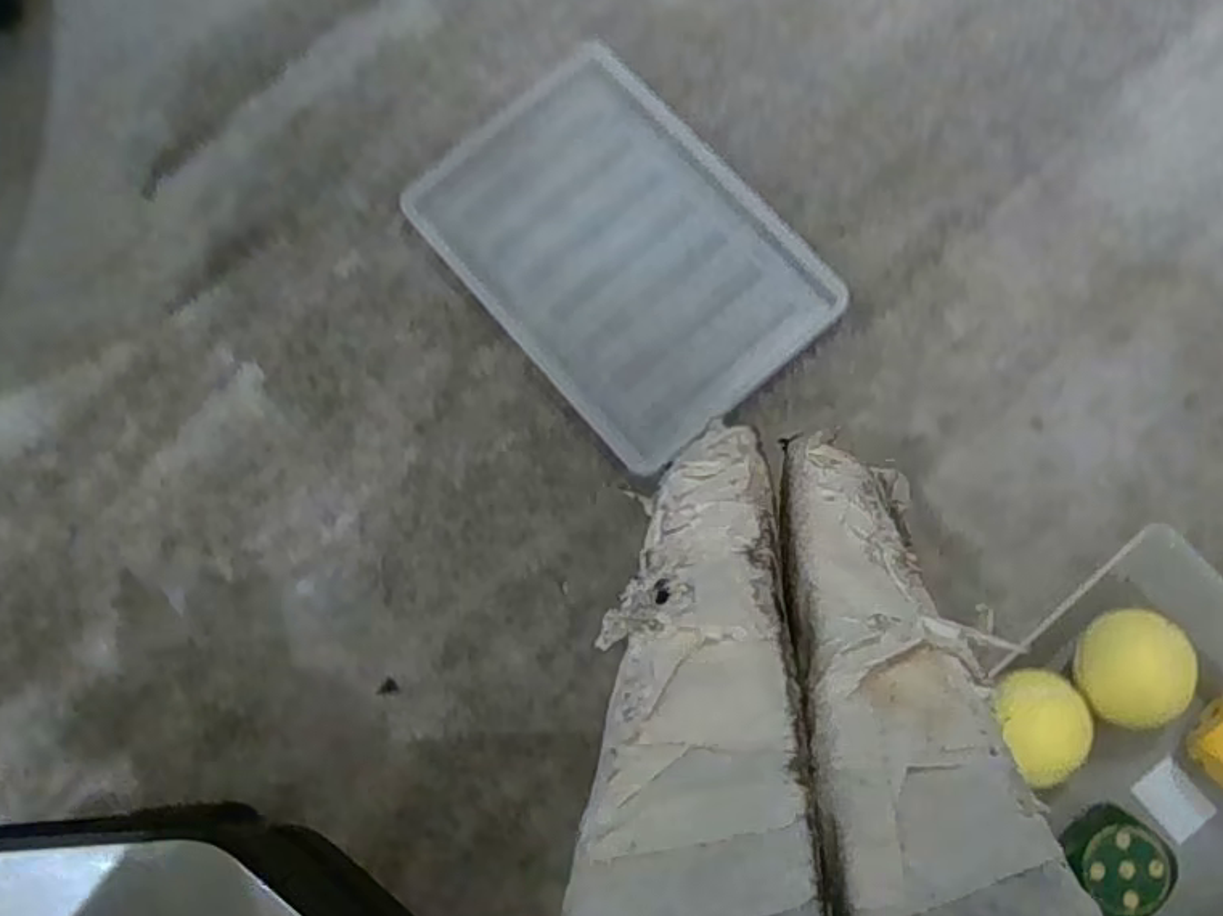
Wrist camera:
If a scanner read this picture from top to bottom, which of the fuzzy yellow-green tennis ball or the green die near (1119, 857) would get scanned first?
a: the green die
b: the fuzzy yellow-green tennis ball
b: the fuzzy yellow-green tennis ball
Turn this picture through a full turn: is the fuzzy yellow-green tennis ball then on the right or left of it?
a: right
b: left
a: right
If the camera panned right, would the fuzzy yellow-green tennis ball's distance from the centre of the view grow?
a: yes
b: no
b: no
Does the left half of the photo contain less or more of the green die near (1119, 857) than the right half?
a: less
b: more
a: less
